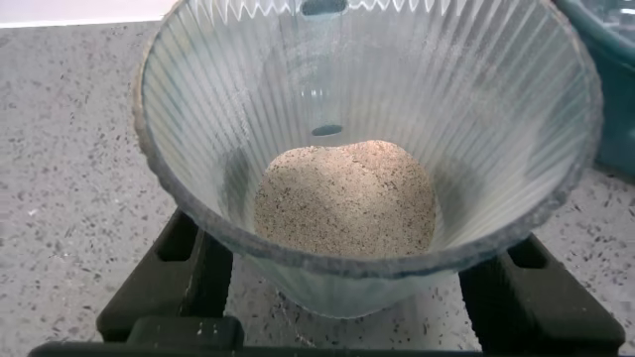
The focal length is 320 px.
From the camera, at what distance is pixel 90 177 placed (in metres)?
0.201

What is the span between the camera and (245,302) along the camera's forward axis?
15.6 cm

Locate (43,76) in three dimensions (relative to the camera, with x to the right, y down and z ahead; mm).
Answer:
(-216, -81, 256)

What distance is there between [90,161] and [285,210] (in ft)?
0.457

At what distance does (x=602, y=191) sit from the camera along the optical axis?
0.566ft

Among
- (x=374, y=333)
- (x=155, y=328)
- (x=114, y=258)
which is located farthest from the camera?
(x=114, y=258)

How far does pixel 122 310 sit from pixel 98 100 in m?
0.226

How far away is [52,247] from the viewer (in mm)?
177

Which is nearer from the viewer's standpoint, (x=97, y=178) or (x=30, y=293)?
(x=30, y=293)

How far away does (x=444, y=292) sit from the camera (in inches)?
5.98

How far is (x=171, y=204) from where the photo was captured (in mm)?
186

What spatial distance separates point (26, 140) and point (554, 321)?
29.8 centimetres

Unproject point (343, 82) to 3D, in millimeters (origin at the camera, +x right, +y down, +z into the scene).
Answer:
(15, -43, 146)

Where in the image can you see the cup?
(247, 89)

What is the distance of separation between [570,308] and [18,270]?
238 mm

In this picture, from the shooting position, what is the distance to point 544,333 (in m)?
0.062

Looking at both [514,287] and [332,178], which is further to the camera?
[332,178]

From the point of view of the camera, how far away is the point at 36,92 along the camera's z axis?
9.69 inches
